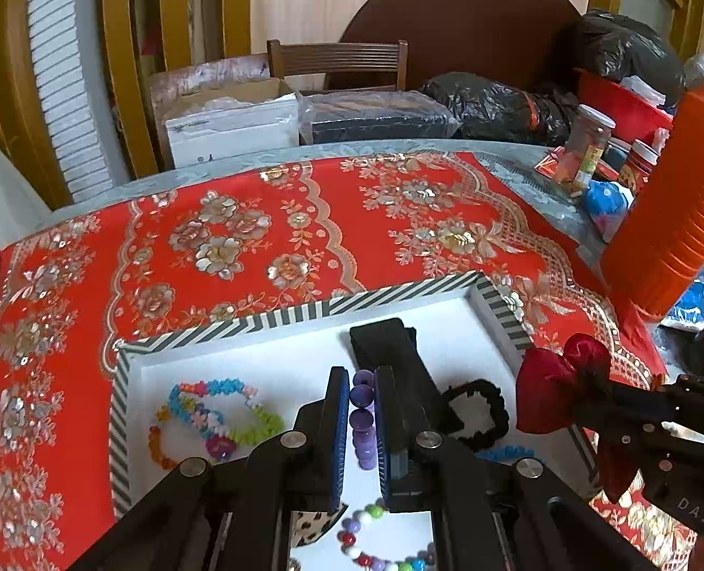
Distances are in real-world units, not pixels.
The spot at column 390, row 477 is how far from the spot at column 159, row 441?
~21.3 centimetres
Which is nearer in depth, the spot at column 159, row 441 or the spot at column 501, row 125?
the spot at column 159, row 441
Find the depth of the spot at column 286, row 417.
~22.3 centimetres
